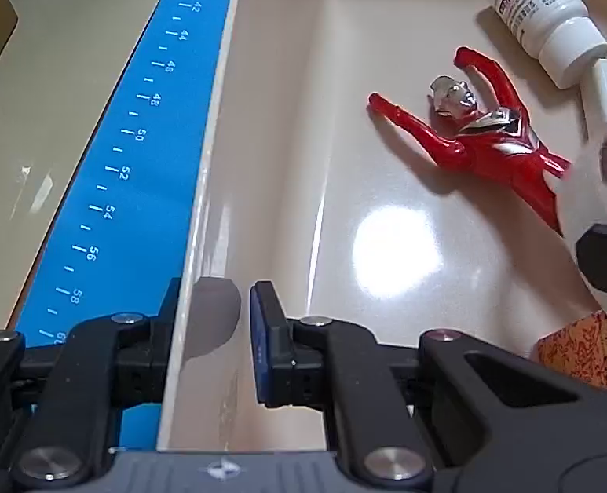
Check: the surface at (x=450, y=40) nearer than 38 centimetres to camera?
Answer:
yes
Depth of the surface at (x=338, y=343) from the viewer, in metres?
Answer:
The surface at (x=338, y=343) sits about 0.09 metres away.
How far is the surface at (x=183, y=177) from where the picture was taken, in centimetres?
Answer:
Roughly 24 centimetres.
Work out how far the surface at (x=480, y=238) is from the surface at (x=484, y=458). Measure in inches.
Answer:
That's roughly 7 inches.
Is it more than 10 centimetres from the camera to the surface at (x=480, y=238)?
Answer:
yes
